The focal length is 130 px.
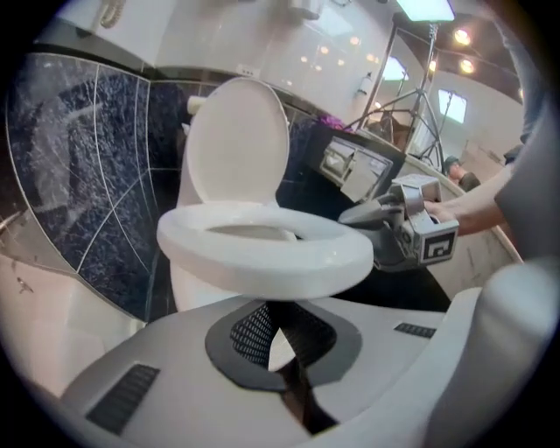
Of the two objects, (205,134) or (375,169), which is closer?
(205,134)

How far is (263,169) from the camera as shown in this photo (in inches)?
18.78

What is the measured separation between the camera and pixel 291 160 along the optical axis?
0.748m

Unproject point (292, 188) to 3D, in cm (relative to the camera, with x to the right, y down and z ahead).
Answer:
(10.7, -23.2, 89.2)

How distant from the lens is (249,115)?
14.41 inches

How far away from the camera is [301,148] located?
71.4 centimetres

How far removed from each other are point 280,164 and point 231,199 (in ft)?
0.763

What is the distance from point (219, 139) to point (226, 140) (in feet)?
0.076

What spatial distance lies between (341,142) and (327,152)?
3.34 inches

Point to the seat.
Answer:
[262, 249]

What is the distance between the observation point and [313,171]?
849 millimetres

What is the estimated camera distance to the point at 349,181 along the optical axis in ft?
1.566

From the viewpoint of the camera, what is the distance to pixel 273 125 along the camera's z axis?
1.346ft

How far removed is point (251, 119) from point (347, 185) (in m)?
0.434

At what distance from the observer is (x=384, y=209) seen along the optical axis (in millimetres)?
173

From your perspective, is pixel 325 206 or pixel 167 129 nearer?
pixel 167 129

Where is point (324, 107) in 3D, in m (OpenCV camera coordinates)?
(0.262, -0.642, 0.576)

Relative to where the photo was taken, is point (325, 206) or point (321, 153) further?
point (325, 206)
